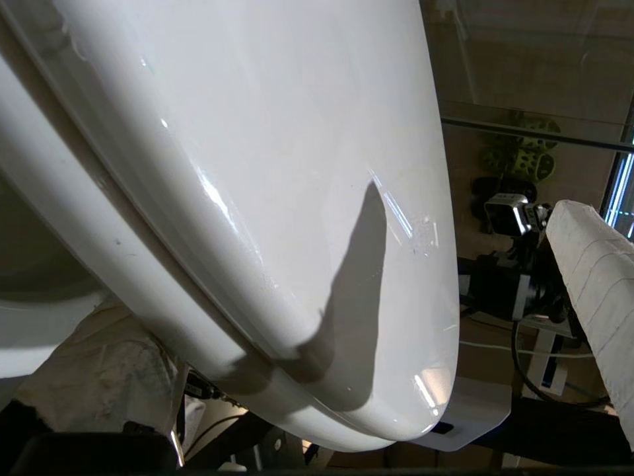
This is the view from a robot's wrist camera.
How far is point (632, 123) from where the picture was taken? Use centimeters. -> about 125.3 cm
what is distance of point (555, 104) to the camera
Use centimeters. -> about 135.4 cm
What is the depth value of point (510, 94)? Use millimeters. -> about 1393 mm
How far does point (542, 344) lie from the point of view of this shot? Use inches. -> about 41.6 in
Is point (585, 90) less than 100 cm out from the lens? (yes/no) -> no
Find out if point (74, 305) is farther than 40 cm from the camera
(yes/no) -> no
